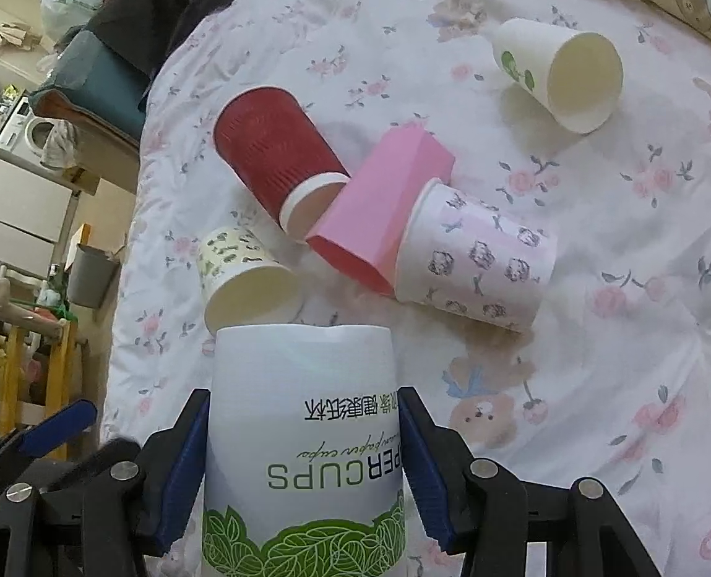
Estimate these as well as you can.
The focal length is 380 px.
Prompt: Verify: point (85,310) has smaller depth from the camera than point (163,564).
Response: No

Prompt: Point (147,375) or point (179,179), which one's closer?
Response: Should be point (147,375).

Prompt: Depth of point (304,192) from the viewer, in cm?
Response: About 24 cm from the camera.

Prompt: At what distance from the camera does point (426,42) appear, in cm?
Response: That's 31 cm.

